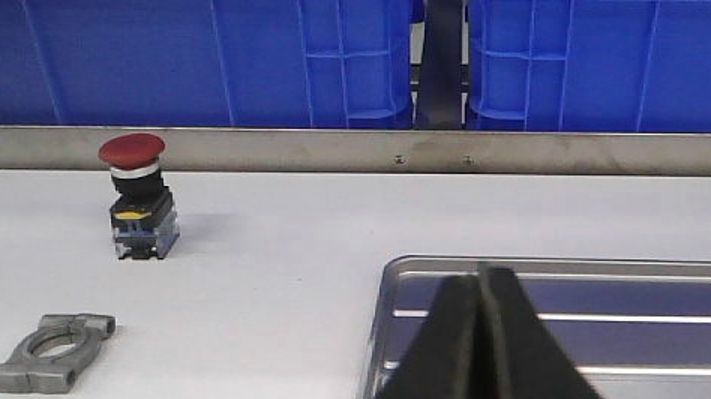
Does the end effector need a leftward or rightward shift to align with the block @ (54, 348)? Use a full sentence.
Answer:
To bring the tool in line with the block @ (54, 348), nudge it left.
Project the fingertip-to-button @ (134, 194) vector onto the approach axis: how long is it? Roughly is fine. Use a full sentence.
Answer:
Depth-wise, along the approach, the button @ (134, 194) lies in front of the fingers by 33 cm.
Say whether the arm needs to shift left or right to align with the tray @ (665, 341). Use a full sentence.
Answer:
With respect to the fingers, the tray @ (665, 341) is located on the right.
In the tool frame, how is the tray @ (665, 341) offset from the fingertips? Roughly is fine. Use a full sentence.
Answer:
The fingertips will meet the tray @ (665, 341) after a gripper-frame move of 11 cm right, 19 cm down and 25 cm forward.
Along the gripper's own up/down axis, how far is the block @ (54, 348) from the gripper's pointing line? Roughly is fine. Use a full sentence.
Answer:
Viewed through the wrist-mounted camera, the block @ (54, 348) is displaced vertically from the gripper's boresight by 18 cm down.
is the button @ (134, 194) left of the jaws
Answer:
yes
